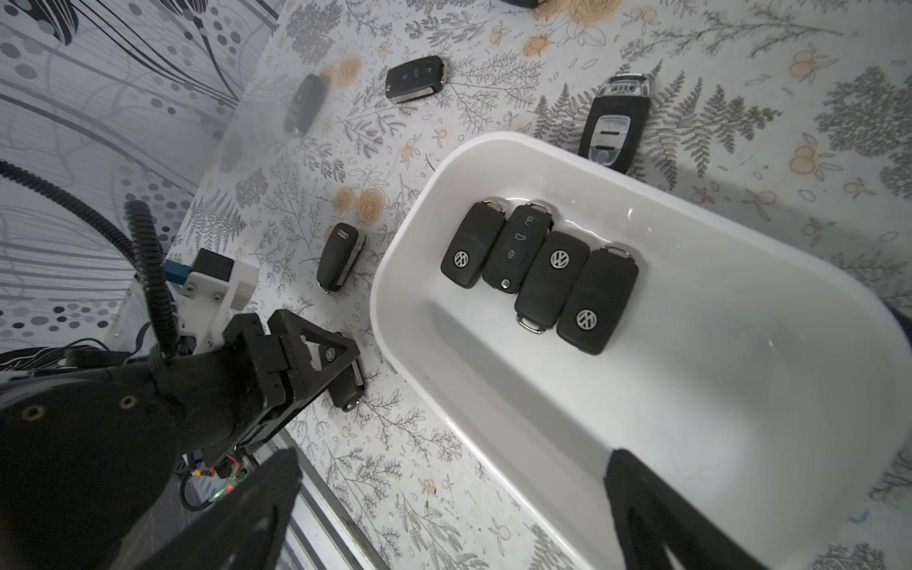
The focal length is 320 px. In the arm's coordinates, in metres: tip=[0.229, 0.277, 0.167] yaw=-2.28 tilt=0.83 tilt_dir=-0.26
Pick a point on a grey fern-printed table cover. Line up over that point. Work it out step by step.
Grey fern-printed table cover: pixel (777, 139)
Spot straight below the gripper: (544, 417)
Gap right in the image: about 0.154 m
Gap up in the image: about 0.158 m
Image right, in the arm's axes = (cos(yaw), sin(yaw)) = (cos(-2.28), sin(-2.28)) = (-0.651, -0.759)
Image up, in the arm's axes = (-sin(yaw), cos(yaw)) = (0.759, -0.651)
Move = gap right * image right + gap up * image up = 0.154 * (-0.651, -0.759) + 0.158 * (0.759, -0.651) = (0.020, -0.220) m
Target = tip + move = (0.229, 0.277) + (0.020, -0.220) = (0.249, 0.057) m
Distance to move = sqrt(0.020^2 + (-0.220)^2) = 0.221 m
Lined up before moving (within 0.02 m)? 0.221 >= 0.02, so no
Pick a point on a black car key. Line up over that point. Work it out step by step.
Black car key: pixel (600, 293)
Spot straight below the gripper: (544, 417)
Gap right in the image: about 0.045 m
Gap up in the image: about 0.074 m
Image right, in the arm's axes = (cos(yaw), sin(yaw)) = (cos(-2.28), sin(-2.28)) = (-0.651, -0.759)
Image up, in the arm's axes = (-sin(yaw), cos(yaw)) = (0.759, -0.651)
Move = gap right * image right + gap up * image up = 0.045 * (-0.651, -0.759) + 0.074 * (0.759, -0.651) = (0.027, -0.082) m
Target = tip + move = (0.229, 0.277) + (0.027, -0.082) = (0.256, 0.195) m
Distance to move = sqrt(0.027^2 + (-0.082)^2) = 0.086 m
Lined up before moving (within 0.02 m)? 0.086 >= 0.02, so no
